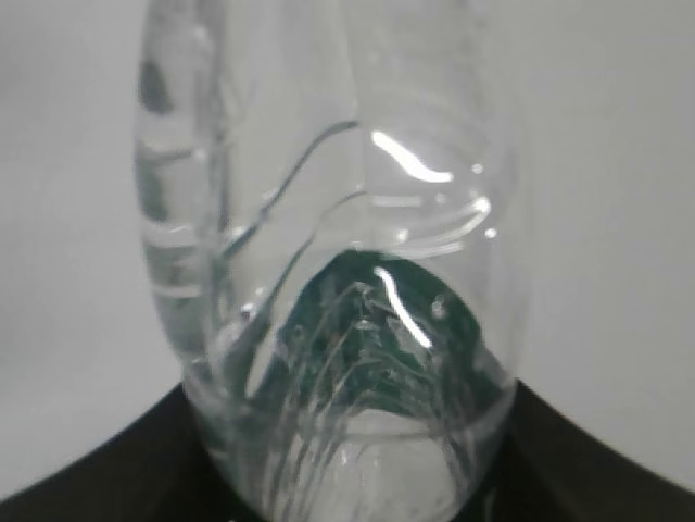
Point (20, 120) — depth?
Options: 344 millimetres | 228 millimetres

228 millimetres

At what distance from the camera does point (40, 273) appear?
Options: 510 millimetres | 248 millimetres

248 millimetres

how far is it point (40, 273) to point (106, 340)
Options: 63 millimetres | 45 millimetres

63 millimetres

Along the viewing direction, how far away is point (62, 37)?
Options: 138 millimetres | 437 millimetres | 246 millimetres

246 millimetres

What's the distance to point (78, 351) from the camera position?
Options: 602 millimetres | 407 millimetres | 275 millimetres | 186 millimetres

275 millimetres

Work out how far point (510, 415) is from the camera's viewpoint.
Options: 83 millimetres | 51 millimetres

83 millimetres

